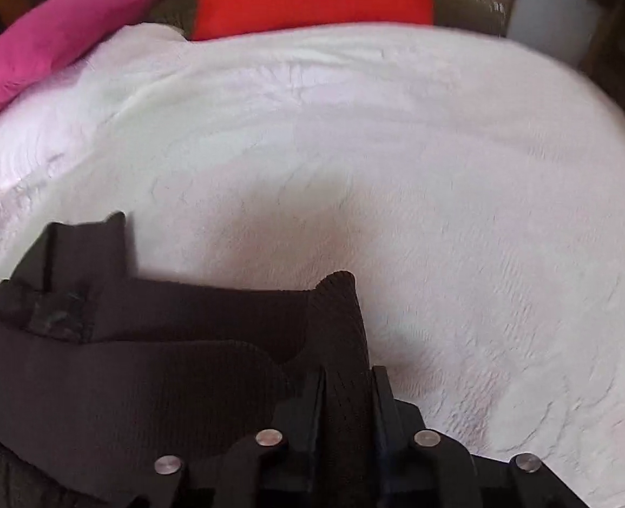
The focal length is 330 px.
**Question:** What's the distance to the spot at pixel (415, 388) from the camera position?
**Answer:** 13.0 cm

**Question:** What's the distance to the spot at pixel (407, 211) from the camera position?
**Answer:** 17.8 cm

**Question:** What's the distance to the spot at pixel (190, 114) from the camera position?
**Answer:** 26.9 cm

**Question:** What's the distance to the spot at pixel (209, 150) from the camera position?
**Answer:** 23.3 cm

**Question:** What's the distance to the spot at pixel (383, 34) from the camera position?
**Answer:** 32.4 cm

**Question:** What's the distance to the spot at pixel (558, 136) from the camera position?
**Answer:** 20.0 cm

**Question:** Tell me the distance from the viewpoint to the spot at pixel (217, 430).
**Answer:** 10.7 cm

